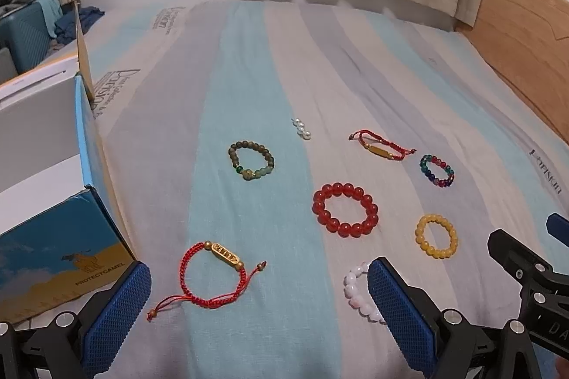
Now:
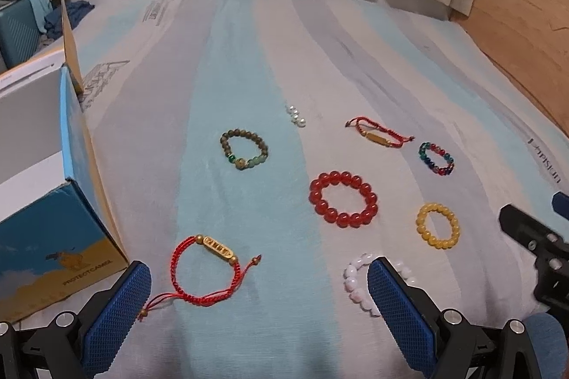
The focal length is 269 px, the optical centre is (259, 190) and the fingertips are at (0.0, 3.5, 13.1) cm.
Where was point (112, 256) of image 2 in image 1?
[124, 259]
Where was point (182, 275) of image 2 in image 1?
[191, 279]
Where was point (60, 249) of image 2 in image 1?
[76, 251]
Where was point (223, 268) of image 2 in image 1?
[230, 273]
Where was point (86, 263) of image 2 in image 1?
[100, 265]
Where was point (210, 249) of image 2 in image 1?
[218, 255]
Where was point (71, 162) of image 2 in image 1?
[90, 170]
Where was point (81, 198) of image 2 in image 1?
[99, 204]
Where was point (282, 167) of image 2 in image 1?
[288, 178]
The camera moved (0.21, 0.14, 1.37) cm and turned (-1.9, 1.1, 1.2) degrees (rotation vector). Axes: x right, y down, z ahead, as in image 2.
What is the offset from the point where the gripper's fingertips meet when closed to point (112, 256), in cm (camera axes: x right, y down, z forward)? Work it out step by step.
Same point in image 1: (124, 259)
Lens distortion: too large to triangulate
Depth ≈ 19.8 cm
Right of the camera ≈ -12.4 cm
Down from the camera ≈ 5.6 cm
Offset = (right, down, depth) - fingertips = (-12.4, 5.6, 19.8) - (0.0, 3.5, 13.1) = (-12.4, 2.1, 6.7) cm
Would closing now pinch that exact spot? no
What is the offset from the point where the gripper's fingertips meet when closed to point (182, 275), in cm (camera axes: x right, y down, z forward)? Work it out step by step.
Same point in image 1: (191, 279)
Lens distortion: small
Without the rotation = (191, 279) rotated by (1.9, -1.1, -1.2) degrees = (188, 271)
Shift in x = 188 - 182 = 6 px, too small to triangulate
Depth ≈ 22.0 cm
Right of the camera ≈ -6.7 cm
Down from the camera ≈ 7.5 cm
Offset = (right, down, depth) - fingertips = (-6.7, 7.5, 22.0) - (0.0, 3.5, 13.1) = (-6.7, 4.0, 8.9) cm
Would closing now pinch that exact spot? no
